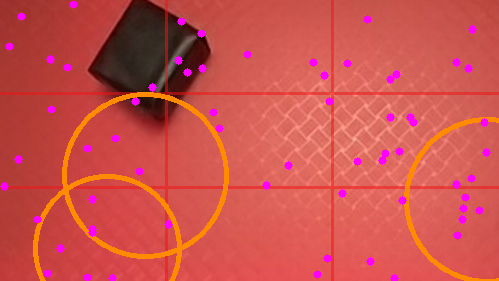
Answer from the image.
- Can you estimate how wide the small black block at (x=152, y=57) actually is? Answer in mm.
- Approx. 46 millimetres.
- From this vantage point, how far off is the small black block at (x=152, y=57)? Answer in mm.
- Approx. 277 millimetres.
